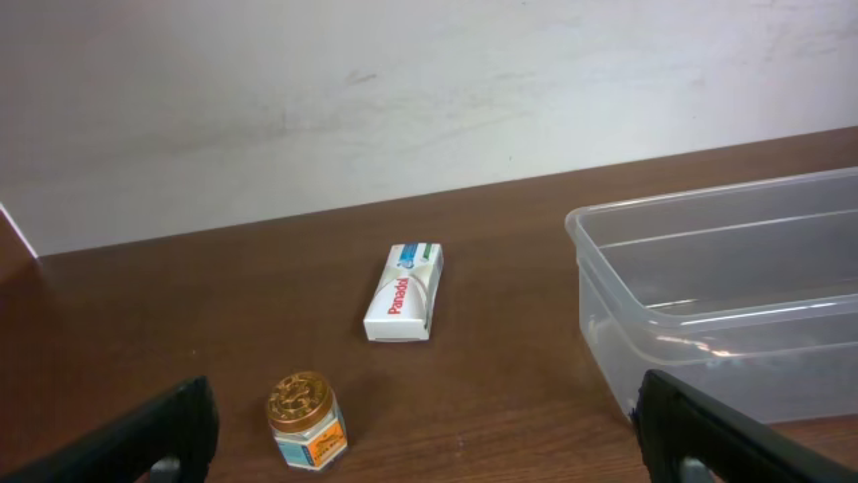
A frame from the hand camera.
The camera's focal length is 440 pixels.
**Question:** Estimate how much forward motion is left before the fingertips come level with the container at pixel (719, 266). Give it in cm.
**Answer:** 22.7 centimeters

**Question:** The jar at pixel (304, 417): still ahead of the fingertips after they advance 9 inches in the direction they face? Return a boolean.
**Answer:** False

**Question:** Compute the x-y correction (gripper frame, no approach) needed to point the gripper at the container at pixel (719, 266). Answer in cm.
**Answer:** Right by 22.8 centimeters, down by 9.5 centimeters

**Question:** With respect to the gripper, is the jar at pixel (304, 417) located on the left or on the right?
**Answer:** Left

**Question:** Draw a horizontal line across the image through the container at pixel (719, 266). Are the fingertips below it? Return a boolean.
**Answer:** True

